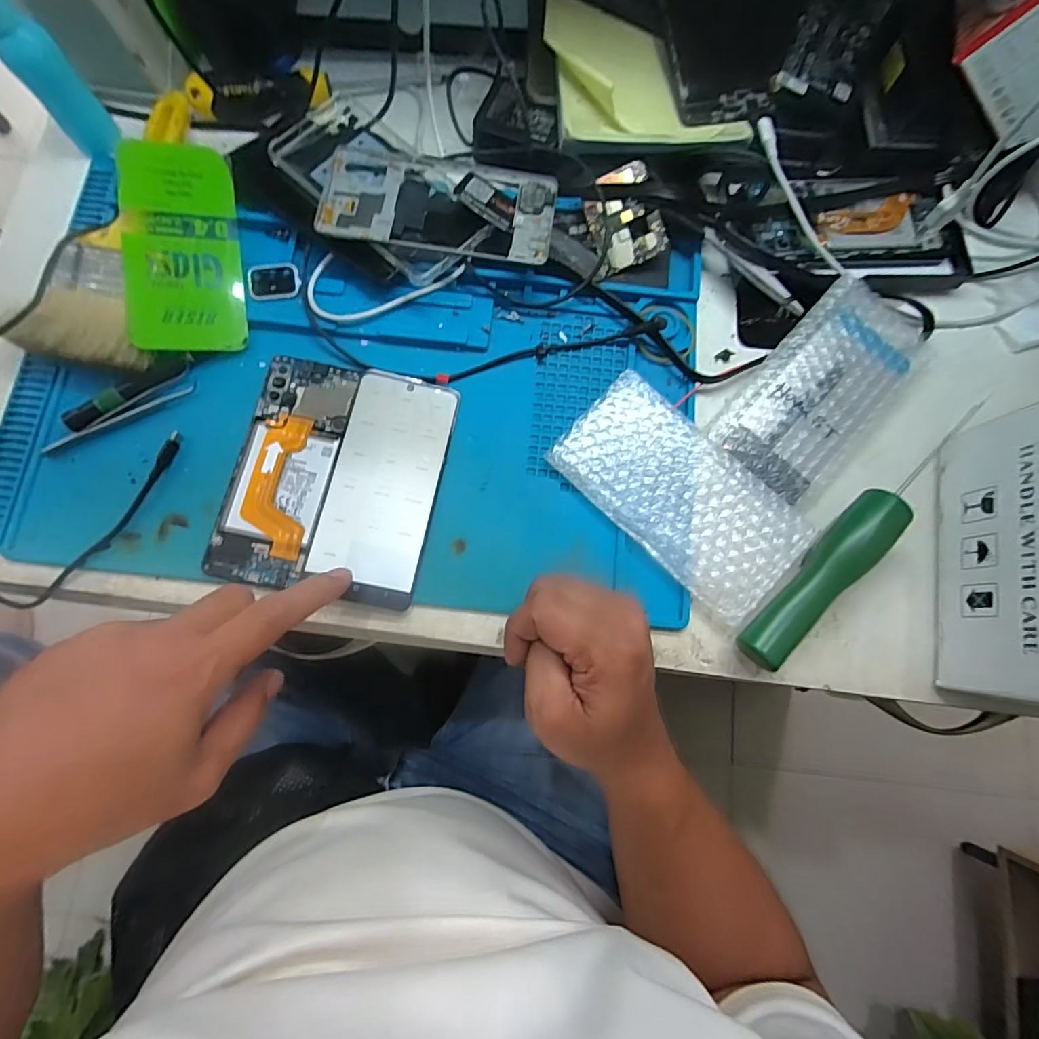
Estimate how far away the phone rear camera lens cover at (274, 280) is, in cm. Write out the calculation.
Opposite edges: (247, 282), (301, 282)
Actual span parallel to the image plane ≈ 3.9 cm
Span in pixels = 301 - 247 = 54 px
Focal length ≈ 500 px
Distance = focal length * actual span / span in pixels = 500 * 3.9 / 54 = 36.1 cm
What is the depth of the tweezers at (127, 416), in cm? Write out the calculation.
Opposite edges: (40, 452), (193, 382)
Actual span parallel to the image plane ≈ 11.5 cm
Span in pixels = sqrt((193 - 40)^2 + (452 - 382)^2) = 168 px
Distance = focal length * actual span / span in pixels = 500 * 11.5 / 168 = 34.2 cm
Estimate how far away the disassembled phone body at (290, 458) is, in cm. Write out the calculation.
Opposite edges: (315, 362), (249, 584)
Actual span parallel to the image plane ≈ 15.7 cm
Span in pixels = sqrt((315 - 249)^2 + (584 - 362)^2) = 232 px
Distance = focal length * actual span / span in pixels = 500 * 15.7 / 232 = 33.8 cm
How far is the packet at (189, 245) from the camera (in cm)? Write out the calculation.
Opposite edges: (174, 144), (189, 353)
Actual span parallel to the image plane ≈ 14.8 cm
Span in pixels = sqrt((189 - 174)^2 + (353 - 144)^2) = 210 px
Distance = focal length * actual span / span in pixels = 500 * 14.8 / 210 = 35.2 cm
